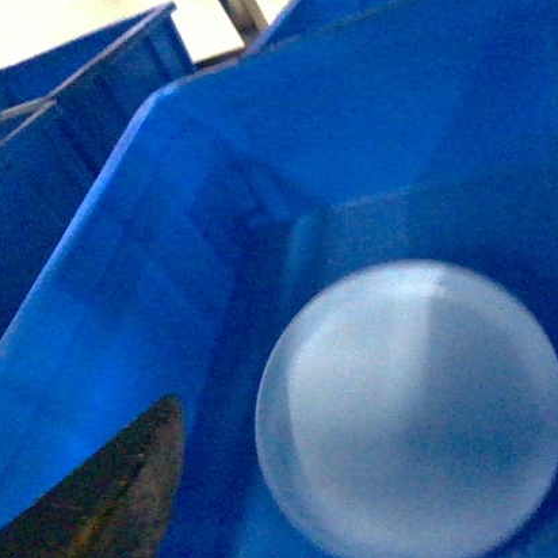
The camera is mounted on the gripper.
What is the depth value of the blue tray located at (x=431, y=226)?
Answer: around 46.7 centimeters
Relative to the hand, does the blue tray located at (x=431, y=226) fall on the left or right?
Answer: right
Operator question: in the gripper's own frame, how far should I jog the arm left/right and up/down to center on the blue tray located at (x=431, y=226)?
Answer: right by 7.2 centimeters, down by 11.4 centimeters
